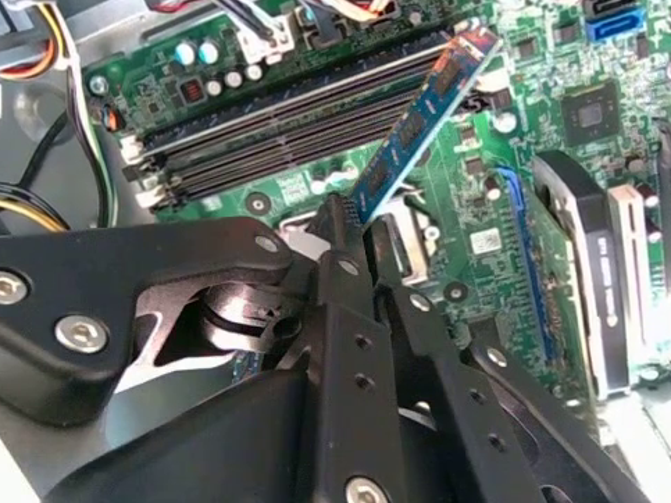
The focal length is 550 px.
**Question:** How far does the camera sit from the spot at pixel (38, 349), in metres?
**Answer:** 0.068 metres, roughly.

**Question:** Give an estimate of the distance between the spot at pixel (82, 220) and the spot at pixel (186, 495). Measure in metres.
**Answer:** Around 0.244 metres.

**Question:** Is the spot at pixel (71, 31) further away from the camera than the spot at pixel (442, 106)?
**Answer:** Yes

